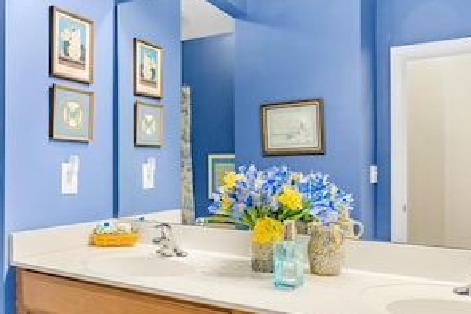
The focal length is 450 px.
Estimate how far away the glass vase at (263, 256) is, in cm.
144.4
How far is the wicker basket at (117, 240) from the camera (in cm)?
189.7
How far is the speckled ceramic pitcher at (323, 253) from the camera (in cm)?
137.7
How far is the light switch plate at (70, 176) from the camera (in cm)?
186.5
